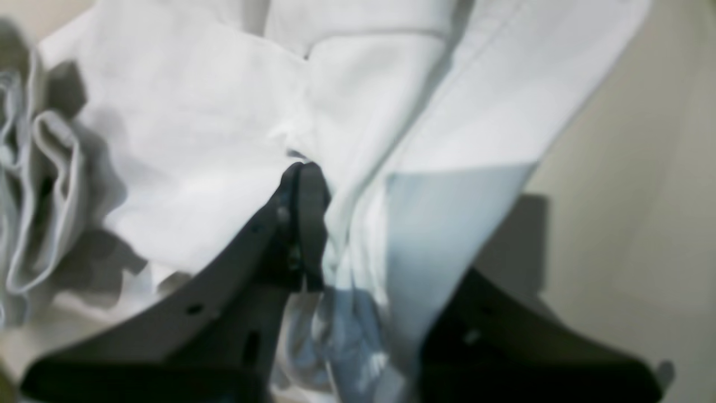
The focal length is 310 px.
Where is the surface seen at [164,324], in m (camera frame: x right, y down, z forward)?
(-0.034, 0.021, 0.053)

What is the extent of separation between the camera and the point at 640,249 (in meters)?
0.10

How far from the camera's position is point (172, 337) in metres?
0.05

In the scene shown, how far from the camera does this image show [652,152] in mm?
95

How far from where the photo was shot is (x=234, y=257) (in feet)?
0.24

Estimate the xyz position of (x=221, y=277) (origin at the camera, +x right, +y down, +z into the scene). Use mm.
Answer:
(-30, 16, 66)

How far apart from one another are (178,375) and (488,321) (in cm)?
5.0

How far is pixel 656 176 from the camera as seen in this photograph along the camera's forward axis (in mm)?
95

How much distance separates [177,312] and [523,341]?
0.06m

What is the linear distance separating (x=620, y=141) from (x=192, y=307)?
5.08 inches

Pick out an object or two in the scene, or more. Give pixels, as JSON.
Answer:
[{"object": "T-shirt", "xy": [196, 139]}]

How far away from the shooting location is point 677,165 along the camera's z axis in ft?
0.31

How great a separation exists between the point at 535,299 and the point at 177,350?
0.375 feet

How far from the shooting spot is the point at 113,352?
0.05 meters

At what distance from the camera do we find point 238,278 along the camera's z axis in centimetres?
6.6
